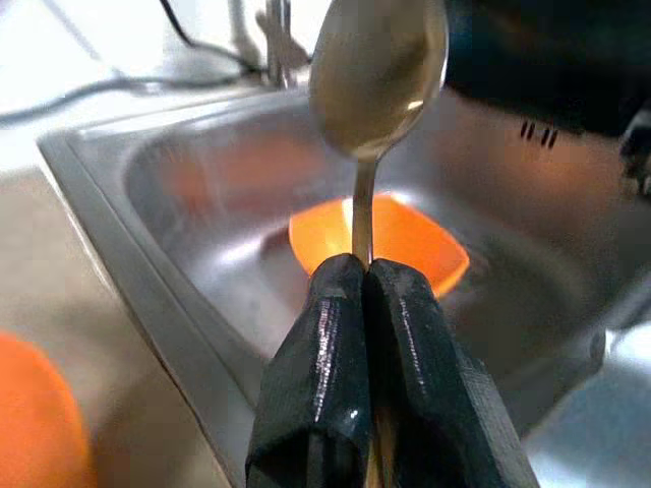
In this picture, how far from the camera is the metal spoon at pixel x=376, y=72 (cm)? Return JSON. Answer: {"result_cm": 12.9}
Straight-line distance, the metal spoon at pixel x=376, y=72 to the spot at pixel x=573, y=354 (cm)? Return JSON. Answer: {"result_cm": 16.5}
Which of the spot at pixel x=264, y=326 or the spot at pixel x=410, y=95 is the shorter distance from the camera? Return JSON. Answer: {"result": "spot at pixel x=410, y=95"}
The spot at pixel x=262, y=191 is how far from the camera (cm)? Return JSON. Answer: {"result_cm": 49.9}
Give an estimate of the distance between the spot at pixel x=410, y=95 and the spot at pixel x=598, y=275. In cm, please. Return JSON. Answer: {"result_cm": 47.0}
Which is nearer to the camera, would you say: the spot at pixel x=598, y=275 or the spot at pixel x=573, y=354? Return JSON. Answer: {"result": "spot at pixel x=573, y=354"}
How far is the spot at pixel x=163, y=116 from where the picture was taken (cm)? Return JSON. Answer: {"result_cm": 40.4}
